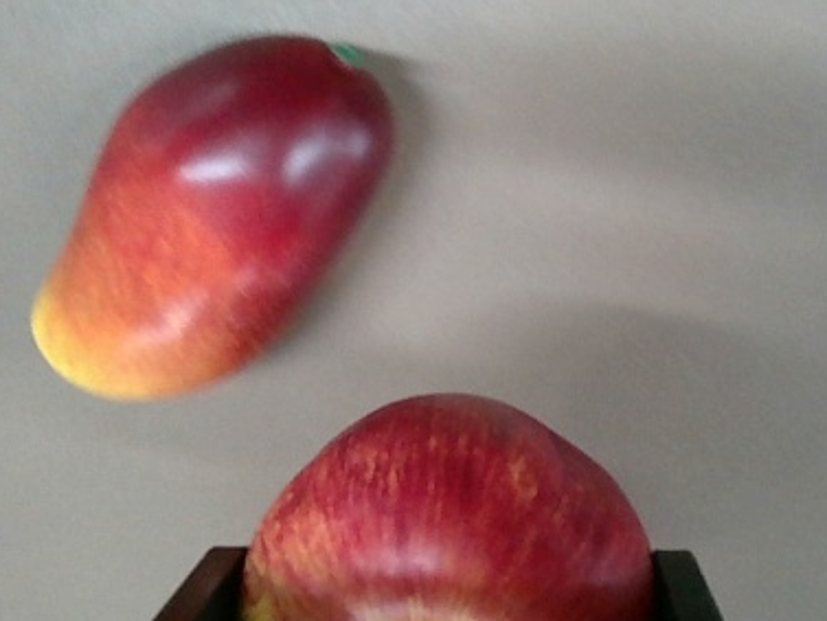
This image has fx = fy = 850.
A sideways reach starts at the apple at (448, 595) and ends at the mango at (209, 213). Which image direction is that, right or left? Answer in JSON.
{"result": "left"}

Which horizontal direction in the image must a gripper holding the apple at (448, 595) go to deliver it to the mango at (209, 213), left or right? Answer in JSON.
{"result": "left"}

A gripper starting at the camera moves straight at a fixed speed. Which of the mango at (209, 213) or the apple at (448, 595) takes more time to reach? Answer in JSON.
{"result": "the mango"}

First claim: the apple at (448, 595) is not nearer the camera than the mango at (209, 213). Second claim: the mango at (209, 213) is not nearer the camera than the apple at (448, 595). Which is accurate, the second claim or the first claim? Answer in JSON.
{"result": "the second claim"}

